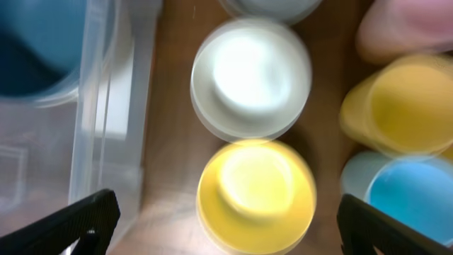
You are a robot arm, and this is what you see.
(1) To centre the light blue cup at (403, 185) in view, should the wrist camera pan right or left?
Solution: right
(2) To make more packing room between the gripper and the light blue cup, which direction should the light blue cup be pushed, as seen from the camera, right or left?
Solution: right
